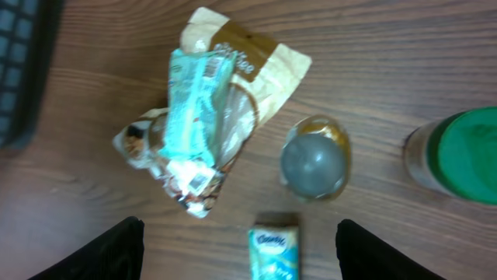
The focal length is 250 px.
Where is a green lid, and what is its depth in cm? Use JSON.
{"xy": [463, 138], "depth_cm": 17.0}
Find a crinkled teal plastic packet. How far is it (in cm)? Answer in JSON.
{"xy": [200, 71], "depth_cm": 26.6}
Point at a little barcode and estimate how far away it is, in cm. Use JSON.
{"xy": [214, 61], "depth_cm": 26.7}
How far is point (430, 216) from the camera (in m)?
0.241
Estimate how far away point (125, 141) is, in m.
0.292
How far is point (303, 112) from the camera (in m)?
0.286
